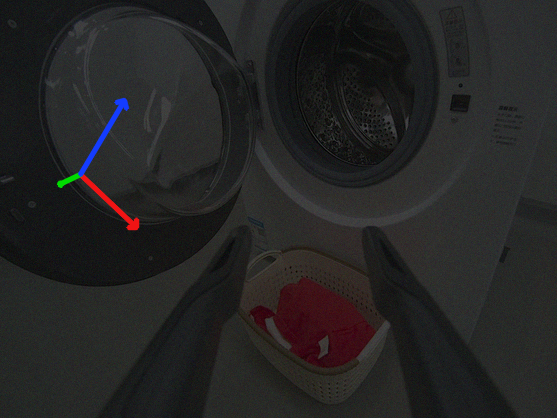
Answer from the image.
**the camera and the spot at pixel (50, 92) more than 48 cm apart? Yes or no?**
No

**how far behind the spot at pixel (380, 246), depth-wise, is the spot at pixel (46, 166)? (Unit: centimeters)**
20.7

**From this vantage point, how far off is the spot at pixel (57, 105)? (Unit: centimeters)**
30.8

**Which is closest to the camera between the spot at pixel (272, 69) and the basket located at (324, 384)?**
basket located at (324, 384)

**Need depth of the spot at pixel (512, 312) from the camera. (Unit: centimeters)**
57.4

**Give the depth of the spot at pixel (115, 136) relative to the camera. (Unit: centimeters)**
34.9

